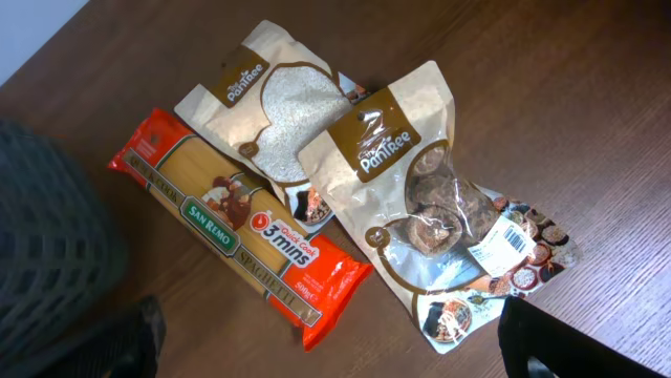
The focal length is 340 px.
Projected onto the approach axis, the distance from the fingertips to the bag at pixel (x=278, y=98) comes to 30.3 cm.
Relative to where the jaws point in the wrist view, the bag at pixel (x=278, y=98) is 0.7 cm up.
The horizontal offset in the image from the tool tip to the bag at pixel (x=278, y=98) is 6.1 cm left.
